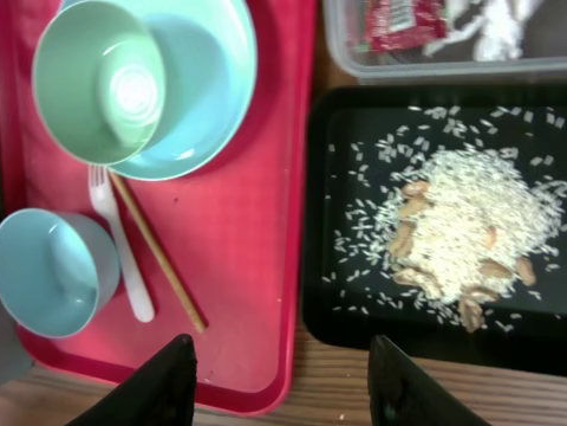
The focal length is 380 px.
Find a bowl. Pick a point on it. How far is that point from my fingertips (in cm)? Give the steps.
Where the fingertips would meet: at (280, 353), depth ≈ 9.5 cm
Bowl: at (54, 260), depth ≈ 38.6 cm
Ahead = object depth − fingertip depth = 38.6 − 9.5 = 29.1 cm
Right of the fingertips ≈ -22.9 cm
Down from the fingertips ≈ 1.4 cm
Total distance = √(ahead² + right² + down²) = √(29.1² + (-22.9)² + 1.4²) = 37.1 cm
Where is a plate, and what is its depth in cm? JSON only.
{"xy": [202, 28], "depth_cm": 30.4}
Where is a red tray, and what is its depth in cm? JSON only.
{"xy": [222, 212], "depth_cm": 33.2}
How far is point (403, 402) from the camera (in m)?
0.069
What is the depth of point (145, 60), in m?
0.322
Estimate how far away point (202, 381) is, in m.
0.368
